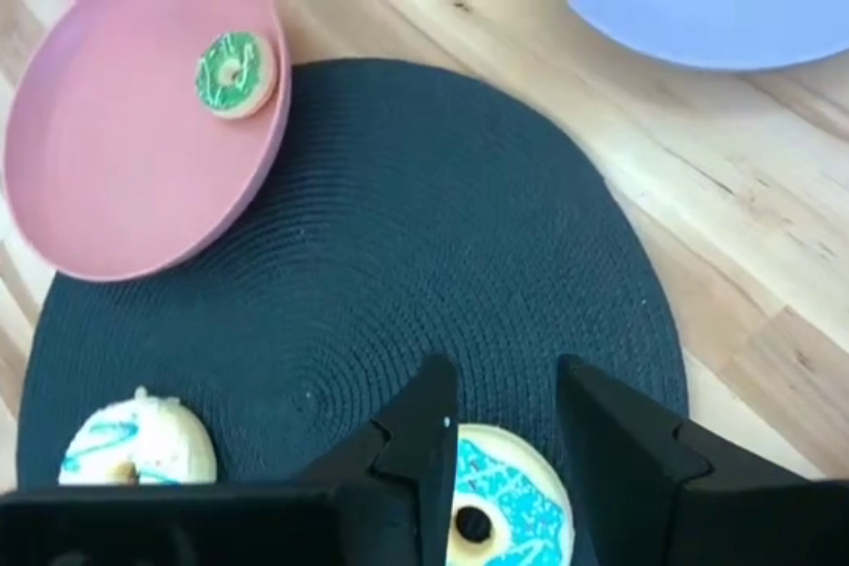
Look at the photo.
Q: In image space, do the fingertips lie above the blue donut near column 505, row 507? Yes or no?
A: Yes
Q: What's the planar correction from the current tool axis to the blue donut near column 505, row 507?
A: Right by 0.9 centimeters; down by 10.1 centimeters
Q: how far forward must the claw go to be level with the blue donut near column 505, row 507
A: 6.7 centimeters
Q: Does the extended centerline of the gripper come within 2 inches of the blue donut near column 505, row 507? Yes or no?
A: No
